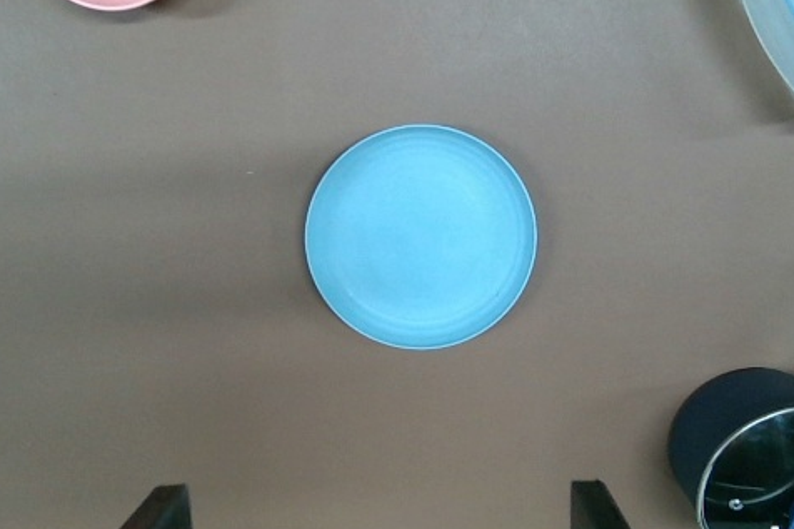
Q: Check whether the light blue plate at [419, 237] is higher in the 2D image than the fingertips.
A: Yes.
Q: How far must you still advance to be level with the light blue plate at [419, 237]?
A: 425 millimetres.
